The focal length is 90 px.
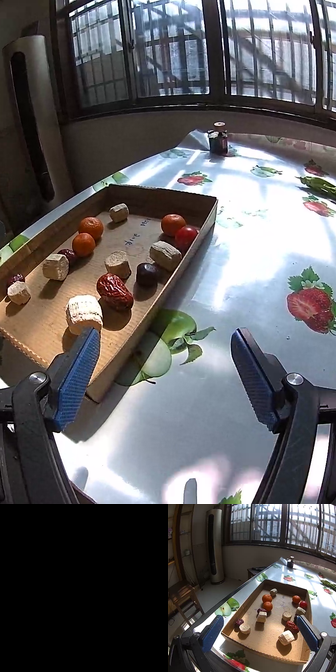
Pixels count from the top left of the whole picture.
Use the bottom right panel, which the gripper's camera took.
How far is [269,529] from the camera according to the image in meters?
1.32

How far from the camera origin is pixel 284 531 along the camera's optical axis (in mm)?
1194

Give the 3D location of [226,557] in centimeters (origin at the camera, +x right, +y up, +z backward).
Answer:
(-61.1, 71.0, -188.7)

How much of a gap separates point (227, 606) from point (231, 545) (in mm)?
1751

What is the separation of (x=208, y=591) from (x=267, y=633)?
5.914 feet

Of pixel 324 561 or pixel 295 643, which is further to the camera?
pixel 324 561

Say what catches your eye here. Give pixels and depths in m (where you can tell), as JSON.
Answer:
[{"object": "wooden chair", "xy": [184, 596]}, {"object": "shallow cardboard tray", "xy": [245, 602], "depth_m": 0.271}, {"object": "dark jar", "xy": [290, 562], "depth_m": 0.657}, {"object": "red tomato", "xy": [303, 604], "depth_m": 0.266}]

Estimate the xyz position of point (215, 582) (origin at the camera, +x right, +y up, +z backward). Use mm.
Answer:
(-866, 121, -1915)

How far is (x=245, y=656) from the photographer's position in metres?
0.15

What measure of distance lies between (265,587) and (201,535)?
5.966 feet

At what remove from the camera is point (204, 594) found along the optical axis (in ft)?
5.26

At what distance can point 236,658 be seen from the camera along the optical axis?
0.14 meters

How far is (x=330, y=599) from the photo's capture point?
1.005 feet

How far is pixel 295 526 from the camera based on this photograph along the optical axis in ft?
3.48

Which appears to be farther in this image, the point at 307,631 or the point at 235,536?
the point at 235,536

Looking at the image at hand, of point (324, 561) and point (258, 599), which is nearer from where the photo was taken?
point (258, 599)

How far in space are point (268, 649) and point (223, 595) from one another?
5.009 feet

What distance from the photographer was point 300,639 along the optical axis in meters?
0.18
